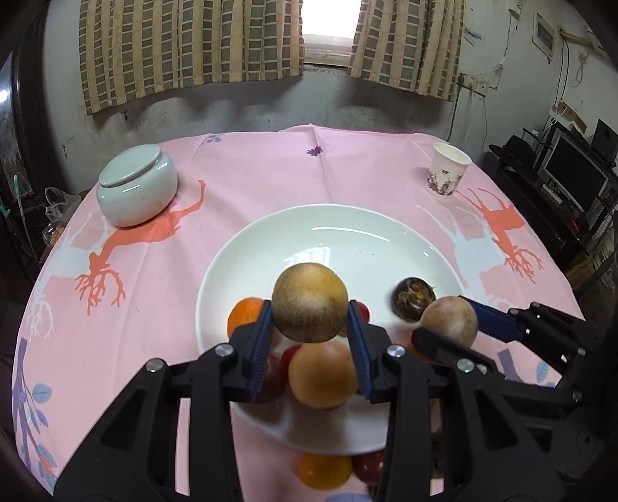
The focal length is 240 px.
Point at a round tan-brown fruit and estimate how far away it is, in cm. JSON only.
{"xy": [309, 297], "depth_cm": 10.3}
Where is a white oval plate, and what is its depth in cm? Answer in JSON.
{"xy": [367, 248], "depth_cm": 27.1}
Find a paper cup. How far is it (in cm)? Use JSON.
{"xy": [449, 163], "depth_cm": 31.2}
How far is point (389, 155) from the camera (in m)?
0.440
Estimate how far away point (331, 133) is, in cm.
48.5
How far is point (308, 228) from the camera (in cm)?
27.3
